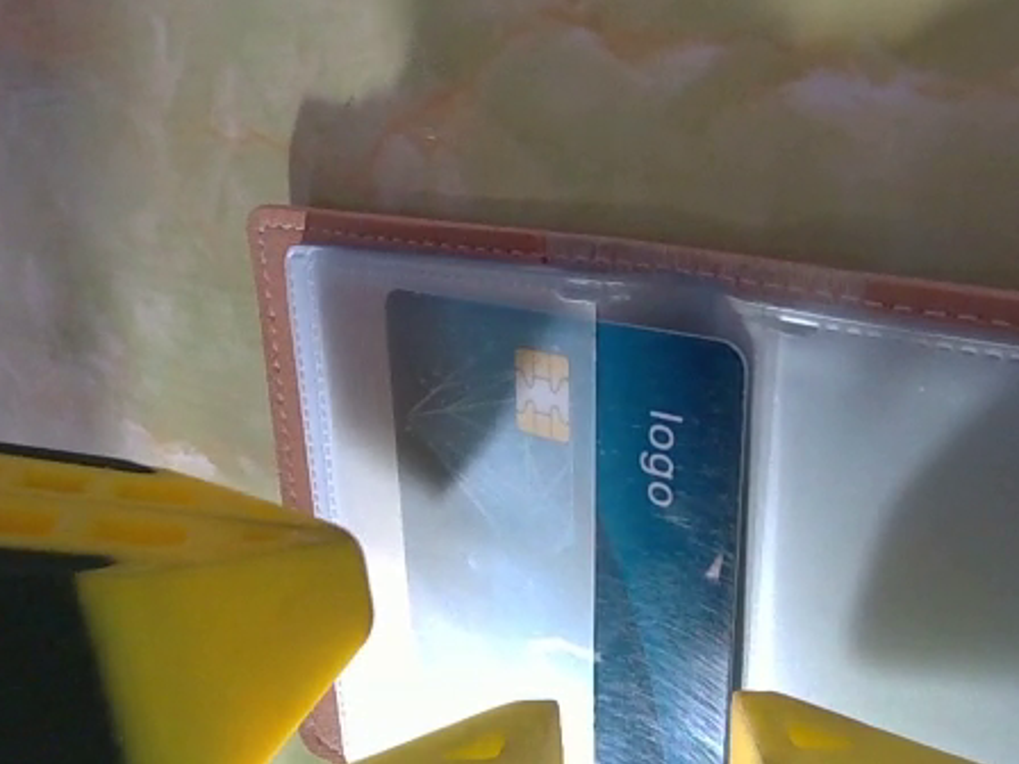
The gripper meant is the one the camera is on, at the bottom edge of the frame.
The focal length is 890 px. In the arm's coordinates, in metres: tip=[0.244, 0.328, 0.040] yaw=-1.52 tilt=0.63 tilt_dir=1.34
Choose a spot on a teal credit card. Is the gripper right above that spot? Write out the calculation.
Teal credit card: pixel (669, 599)
Where the gripper would land: (739, 650)
Offset right in the picture ≈ -0.009 m
Offset up in the picture ≈ 0.005 m
Picture right, in the arm's axes = (cos(yaw), sin(yaw)) = (cos(-1.52), sin(-1.52)) = (0.051, -0.999)
Picture up, in the arm's axes = (-sin(yaw), cos(yaw)) = (0.999, 0.051)
Move = offset right × picture right + offset up × picture up = -0.009 × (0.051, -0.999) + 0.005 × (0.999, 0.051) = (0.005, 0.009) m
Target = tip + move = (0.244, 0.328) + (0.005, 0.009) = (0.249, 0.337) m
Distance to move = √(0.005² + 0.009²) = 0.010 m
Lined up (within 0.02 m)? 0.010 < 0.02, so yes
